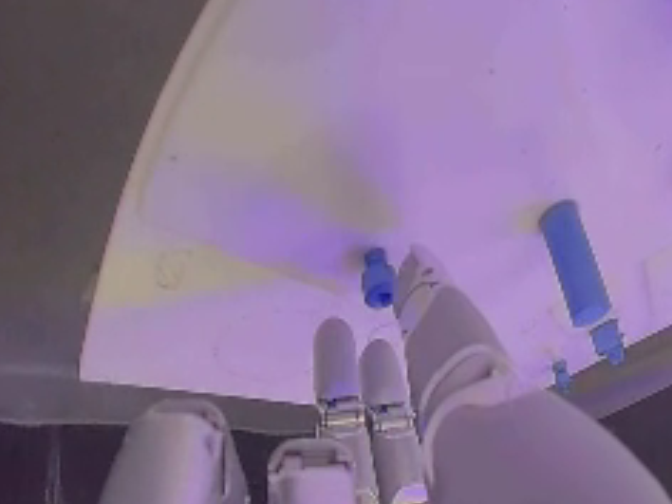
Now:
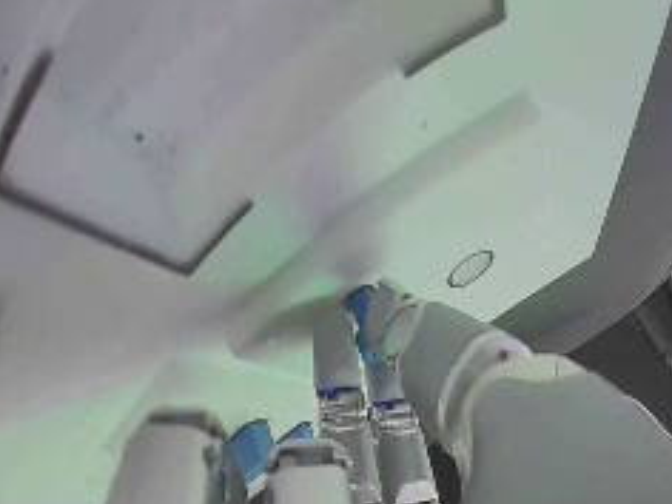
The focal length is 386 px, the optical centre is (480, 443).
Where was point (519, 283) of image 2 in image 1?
out of view
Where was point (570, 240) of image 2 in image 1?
out of view
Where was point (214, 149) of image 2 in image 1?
out of view
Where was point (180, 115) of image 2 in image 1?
out of view
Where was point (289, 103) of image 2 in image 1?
out of view
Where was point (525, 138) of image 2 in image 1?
out of view
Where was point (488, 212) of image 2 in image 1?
out of view
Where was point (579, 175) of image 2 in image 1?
out of view
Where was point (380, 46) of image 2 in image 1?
out of view
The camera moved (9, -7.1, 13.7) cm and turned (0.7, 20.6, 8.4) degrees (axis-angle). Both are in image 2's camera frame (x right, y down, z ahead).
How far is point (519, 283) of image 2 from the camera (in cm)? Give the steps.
Match in image 1: out of view, so can't triangulate
Depth by eye ≈ 22.5 cm
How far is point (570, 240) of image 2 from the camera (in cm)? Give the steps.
Match in image 1: out of view, so can't triangulate
Depth by eye ≈ 21.0 cm
